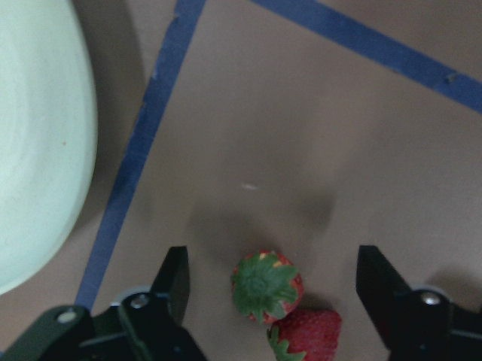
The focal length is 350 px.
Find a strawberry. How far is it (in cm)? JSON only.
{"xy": [266, 283], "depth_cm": 14.1}
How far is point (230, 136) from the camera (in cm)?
14.6
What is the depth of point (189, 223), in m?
0.162
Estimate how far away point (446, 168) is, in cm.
14.5
